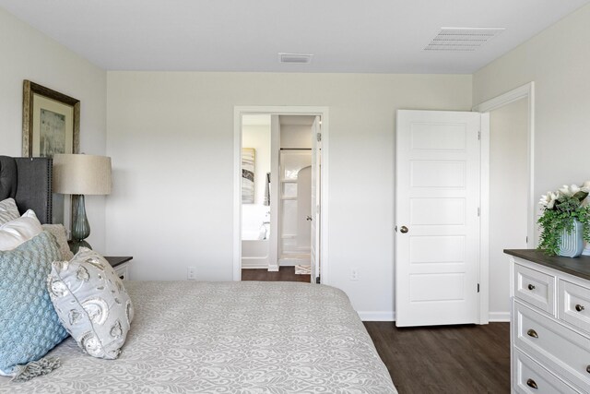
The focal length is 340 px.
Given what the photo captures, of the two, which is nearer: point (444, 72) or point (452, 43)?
point (452, 43)

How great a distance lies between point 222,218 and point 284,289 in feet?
5.16

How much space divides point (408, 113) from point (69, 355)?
3.10 meters

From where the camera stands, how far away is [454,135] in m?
3.28

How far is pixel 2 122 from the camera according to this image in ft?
7.21

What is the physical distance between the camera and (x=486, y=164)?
3299 millimetres

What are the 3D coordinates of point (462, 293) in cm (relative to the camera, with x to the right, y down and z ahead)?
(162, 94, 330)

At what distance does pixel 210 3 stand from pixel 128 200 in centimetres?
210

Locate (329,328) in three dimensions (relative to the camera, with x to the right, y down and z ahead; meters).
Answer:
(0.14, 0.55, 1.42)

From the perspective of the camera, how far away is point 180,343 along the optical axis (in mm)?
1264

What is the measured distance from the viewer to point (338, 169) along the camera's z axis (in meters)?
3.43

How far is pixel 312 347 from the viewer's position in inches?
48.8

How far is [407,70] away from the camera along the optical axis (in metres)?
3.33

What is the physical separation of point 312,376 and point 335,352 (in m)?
0.18

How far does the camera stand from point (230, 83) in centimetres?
340

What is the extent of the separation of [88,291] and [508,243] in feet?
12.0

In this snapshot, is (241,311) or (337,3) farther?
(337,3)

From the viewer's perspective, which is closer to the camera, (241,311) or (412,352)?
(241,311)

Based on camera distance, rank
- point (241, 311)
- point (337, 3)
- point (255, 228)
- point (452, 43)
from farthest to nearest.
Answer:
point (255, 228)
point (452, 43)
point (337, 3)
point (241, 311)

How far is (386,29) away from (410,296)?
236cm

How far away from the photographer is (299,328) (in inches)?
55.5

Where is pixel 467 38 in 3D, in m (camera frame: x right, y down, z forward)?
(1.34, -1.23, 2.63)

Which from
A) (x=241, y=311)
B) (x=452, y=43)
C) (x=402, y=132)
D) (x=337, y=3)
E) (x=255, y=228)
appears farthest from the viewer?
(x=255, y=228)
